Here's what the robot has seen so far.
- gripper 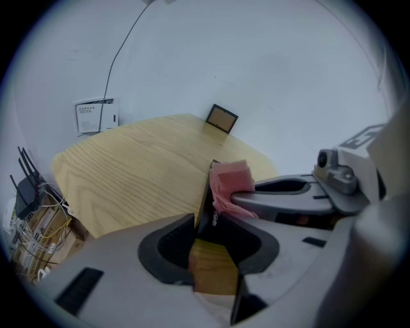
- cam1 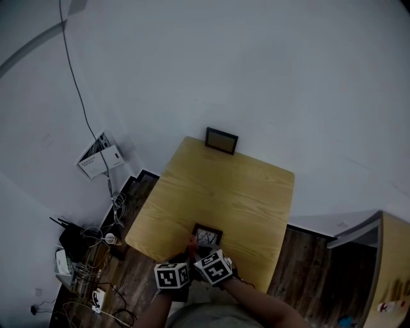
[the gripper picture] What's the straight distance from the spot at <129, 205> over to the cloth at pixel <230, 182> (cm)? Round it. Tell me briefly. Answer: My estimate is 12 centimetres.
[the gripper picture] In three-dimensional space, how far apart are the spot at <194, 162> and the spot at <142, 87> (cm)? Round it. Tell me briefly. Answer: Just about 70 centimetres.
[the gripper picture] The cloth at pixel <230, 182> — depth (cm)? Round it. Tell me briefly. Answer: Its depth is about 11 centimetres.
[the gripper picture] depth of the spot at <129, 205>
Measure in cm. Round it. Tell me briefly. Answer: It's 9 centimetres away.
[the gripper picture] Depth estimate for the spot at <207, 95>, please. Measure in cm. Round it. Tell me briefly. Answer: It's about 46 centimetres away.
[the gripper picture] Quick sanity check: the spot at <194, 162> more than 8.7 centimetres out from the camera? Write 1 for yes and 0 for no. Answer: 1
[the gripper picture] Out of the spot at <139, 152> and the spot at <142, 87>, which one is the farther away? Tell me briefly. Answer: The more distant is the spot at <142, 87>.
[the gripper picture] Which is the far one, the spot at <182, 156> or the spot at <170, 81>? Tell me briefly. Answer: I'd go with the spot at <170, 81>.
